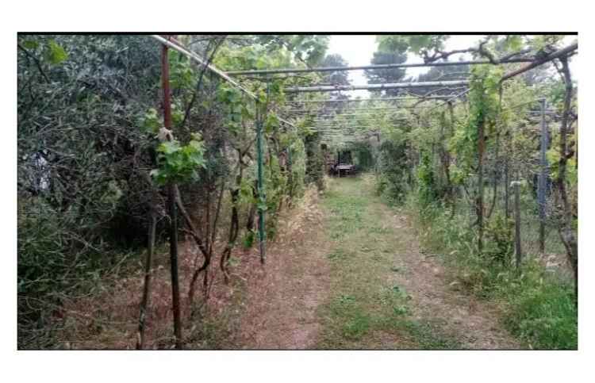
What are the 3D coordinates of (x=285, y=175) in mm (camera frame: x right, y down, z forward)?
(-224, -308, 7703)

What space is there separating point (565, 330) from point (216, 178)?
12.7 ft

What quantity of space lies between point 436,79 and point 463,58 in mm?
1719

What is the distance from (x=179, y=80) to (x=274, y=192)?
3.22 metres

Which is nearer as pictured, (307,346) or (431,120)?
(307,346)

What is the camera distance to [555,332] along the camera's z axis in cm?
289

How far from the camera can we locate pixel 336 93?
796 centimetres

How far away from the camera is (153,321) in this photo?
3.32m

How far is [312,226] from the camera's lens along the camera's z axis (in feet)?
26.3

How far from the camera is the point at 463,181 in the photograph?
5617mm

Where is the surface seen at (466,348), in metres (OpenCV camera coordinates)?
(1.37, 1.27, 3.20)

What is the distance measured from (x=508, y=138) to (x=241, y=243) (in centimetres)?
377

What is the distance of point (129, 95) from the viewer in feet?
11.9

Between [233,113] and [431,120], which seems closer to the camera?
[233,113]

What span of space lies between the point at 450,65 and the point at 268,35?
1.74 metres

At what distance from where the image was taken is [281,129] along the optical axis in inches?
311

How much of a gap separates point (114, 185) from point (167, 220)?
1.37m

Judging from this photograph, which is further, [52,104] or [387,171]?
[387,171]

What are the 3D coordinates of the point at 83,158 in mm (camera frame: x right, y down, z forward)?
(-1476, -230, 2736)

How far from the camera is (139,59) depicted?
13.2 feet

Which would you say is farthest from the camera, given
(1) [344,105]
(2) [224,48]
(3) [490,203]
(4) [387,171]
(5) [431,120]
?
(4) [387,171]

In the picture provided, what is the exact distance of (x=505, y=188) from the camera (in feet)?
15.7

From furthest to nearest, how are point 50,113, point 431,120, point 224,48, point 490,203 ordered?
point 431,120
point 490,203
point 224,48
point 50,113
